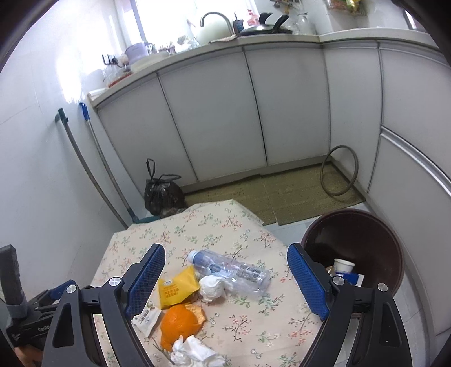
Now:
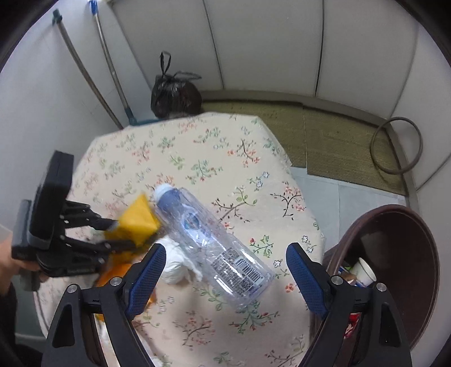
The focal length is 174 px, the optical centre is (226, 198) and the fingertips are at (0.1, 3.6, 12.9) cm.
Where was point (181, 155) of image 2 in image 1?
[193, 235]
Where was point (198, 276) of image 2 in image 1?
[230, 286]
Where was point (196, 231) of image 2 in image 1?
[219, 272]
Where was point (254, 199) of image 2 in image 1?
[246, 245]
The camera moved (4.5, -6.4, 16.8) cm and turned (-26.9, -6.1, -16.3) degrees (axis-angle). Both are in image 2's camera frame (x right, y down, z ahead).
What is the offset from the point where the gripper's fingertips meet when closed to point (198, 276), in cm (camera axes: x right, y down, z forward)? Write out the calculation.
Same point in image 1: (230, 286)
Lens distortion: too large to triangulate
Estimated depth ≈ 16.1 cm
Right of the camera ≈ -2.8 cm
Down from the camera ≈ 7.9 cm
Offset = (right, down, depth) − fingertips = (-2.8, 7.9, 16.1) − (0.1, 3.6, 12.9) = (-2.9, 4.3, 3.2) cm
Between the fingers? no
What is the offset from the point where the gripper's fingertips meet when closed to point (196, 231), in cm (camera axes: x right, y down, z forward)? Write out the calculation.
Same point in image 1: (219, 272)
Lens distortion: too large to triangulate
Estimated depth ≈ 17.1 cm
Right of the camera = (x − centre x) × depth ÷ focal length = (196 − 226) × 17.1 ÷ 174 = -2.9 cm
Down from the camera = (y − centre y) × depth ÷ focal length = (231 − 198) × 17.1 ÷ 174 = 3.2 cm
Offset = (right, down, depth) − fingertips = (-2.9, 3.2, 17.1) − (0.1, 3.6, 12.9) = (-3.0, -0.4, 4.2) cm
Between the fingers? no
